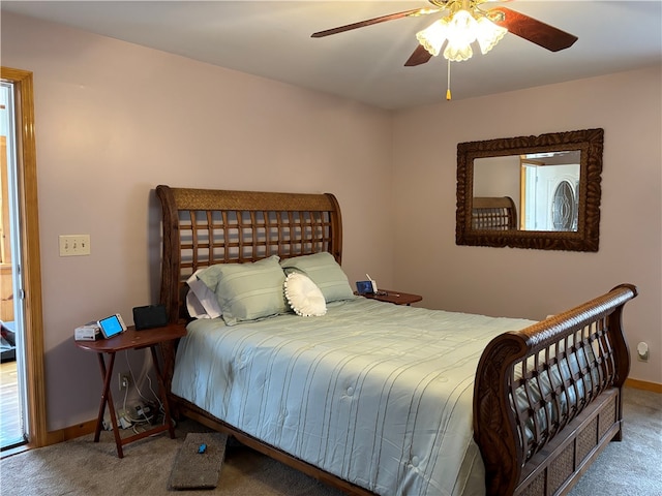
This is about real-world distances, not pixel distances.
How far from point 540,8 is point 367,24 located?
1.04 m

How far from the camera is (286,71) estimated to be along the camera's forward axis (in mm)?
3590

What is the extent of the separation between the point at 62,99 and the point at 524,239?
3.50 meters

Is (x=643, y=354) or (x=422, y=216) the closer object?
(x=643, y=354)

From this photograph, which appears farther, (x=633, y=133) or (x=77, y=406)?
(x=633, y=133)

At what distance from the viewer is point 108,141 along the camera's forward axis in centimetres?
296

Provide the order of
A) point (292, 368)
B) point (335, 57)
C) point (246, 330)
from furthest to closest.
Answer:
1. point (335, 57)
2. point (246, 330)
3. point (292, 368)

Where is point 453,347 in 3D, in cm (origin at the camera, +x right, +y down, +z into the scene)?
(59, 48, 238)

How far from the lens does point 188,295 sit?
320cm

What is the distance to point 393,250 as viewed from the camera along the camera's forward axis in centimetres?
505

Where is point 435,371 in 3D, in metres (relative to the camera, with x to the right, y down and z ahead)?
(0.43, 0.50, 2.00)

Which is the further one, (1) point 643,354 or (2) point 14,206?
(1) point 643,354

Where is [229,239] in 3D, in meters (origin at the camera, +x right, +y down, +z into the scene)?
(-0.72, -0.06, 3.49)

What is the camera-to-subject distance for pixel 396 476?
1865 millimetres

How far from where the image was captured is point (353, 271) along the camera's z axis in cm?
461

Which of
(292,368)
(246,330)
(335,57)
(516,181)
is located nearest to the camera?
(292,368)

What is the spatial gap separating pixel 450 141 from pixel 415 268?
1264mm

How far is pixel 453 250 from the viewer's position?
460 centimetres

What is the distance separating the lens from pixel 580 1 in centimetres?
239

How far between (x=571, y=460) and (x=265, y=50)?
2821mm

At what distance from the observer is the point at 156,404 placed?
10.5 feet

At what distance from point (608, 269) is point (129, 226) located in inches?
136

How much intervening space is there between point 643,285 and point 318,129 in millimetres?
2787
